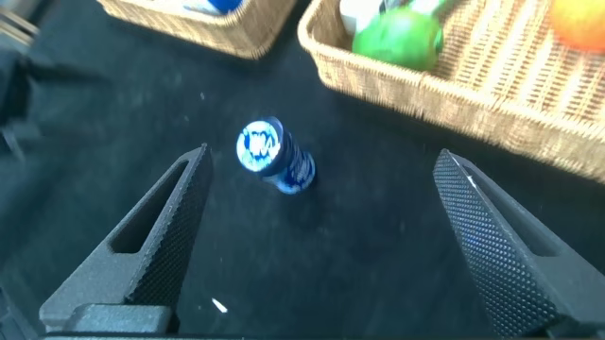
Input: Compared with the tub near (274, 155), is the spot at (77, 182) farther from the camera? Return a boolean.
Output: true
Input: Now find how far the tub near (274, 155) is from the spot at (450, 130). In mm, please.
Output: 163 mm
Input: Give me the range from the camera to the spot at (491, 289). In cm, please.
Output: 9.0 cm
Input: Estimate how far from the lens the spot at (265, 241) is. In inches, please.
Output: 12.5 in
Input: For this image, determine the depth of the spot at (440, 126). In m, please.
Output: 0.286 m
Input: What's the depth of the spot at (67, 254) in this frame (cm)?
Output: 42.4 cm
